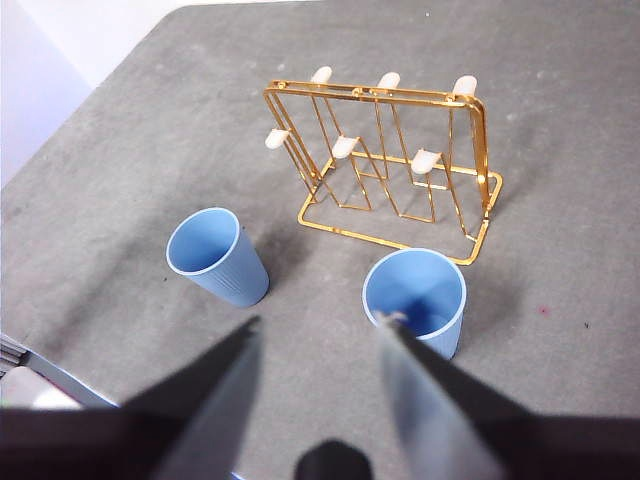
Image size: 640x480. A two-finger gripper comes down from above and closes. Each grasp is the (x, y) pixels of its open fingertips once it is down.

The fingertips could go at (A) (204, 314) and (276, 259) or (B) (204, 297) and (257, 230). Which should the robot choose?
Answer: B

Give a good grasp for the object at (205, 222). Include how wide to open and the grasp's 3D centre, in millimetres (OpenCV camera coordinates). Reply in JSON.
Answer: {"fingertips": [[191, 289], [250, 227]], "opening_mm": 90, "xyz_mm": [-114, 21, 482]}

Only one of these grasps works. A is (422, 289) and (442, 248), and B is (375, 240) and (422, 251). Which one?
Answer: A

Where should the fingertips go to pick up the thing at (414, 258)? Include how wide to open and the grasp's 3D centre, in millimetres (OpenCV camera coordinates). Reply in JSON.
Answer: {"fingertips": [[370, 346], [382, 254]], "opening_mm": 90, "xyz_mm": [44, 53, 401]}

